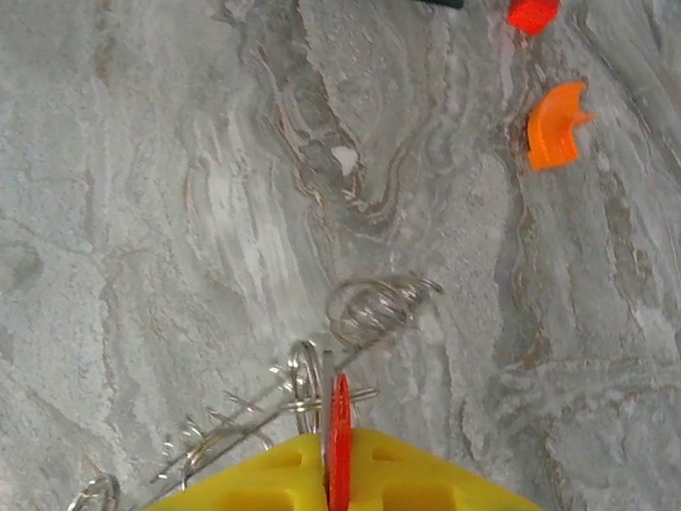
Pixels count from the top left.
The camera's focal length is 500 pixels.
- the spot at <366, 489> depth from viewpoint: 6.9 cm
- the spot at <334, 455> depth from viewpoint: 6.9 cm
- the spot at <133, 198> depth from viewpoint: 30.8 cm
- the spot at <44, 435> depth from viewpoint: 26.4 cm
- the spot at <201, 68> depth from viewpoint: 34.1 cm
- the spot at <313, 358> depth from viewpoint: 32.0 cm
